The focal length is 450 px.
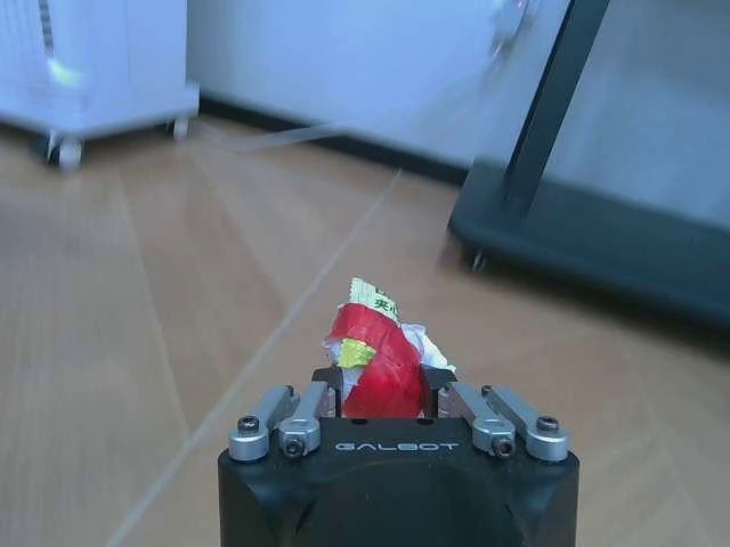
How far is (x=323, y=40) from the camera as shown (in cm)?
95.6

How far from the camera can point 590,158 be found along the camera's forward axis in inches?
35.99

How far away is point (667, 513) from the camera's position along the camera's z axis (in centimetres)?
36.1

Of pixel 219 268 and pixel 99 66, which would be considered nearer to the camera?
pixel 219 268

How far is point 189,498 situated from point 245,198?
0.520 meters

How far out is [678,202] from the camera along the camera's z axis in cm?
90.8

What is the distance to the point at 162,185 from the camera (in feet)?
2.301

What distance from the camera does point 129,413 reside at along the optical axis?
13.17 inches

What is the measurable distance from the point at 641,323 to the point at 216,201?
0.656 metres

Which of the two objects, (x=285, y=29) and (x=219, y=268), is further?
(x=285, y=29)

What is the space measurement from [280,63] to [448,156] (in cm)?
43.4

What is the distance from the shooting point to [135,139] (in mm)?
853

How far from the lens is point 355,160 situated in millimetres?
1039

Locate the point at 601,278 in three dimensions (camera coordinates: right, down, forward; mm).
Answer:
(308, 3, 565)

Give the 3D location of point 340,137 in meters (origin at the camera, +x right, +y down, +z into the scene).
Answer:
(-0.043, -0.322, 1.028)

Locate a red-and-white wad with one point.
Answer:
(375,358)

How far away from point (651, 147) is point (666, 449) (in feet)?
2.247

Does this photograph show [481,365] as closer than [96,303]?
No
